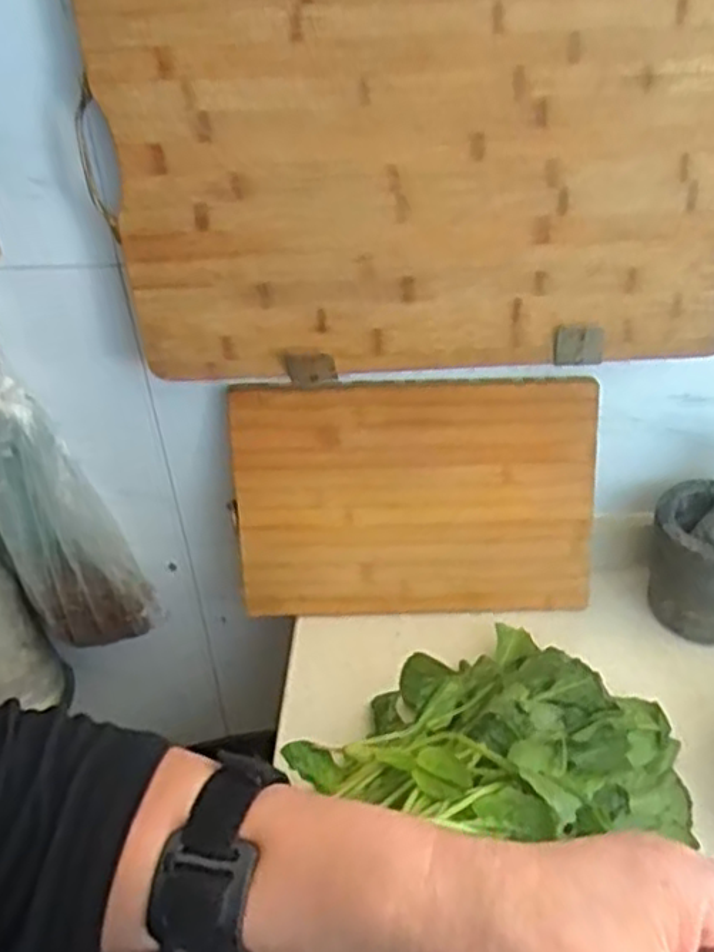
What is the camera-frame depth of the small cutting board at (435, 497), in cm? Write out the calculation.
Edges: (234, 502), (594, 495)
Real size across the view: about 31.9 cm
Size in the image = sqrt((594 - 234)^2 + (502 - 495)^2) = 360 px
Focal length: about 810 px
Distance = focal length * real size / size in the image = 810 * 31.9 / 360 = 71.8 cm
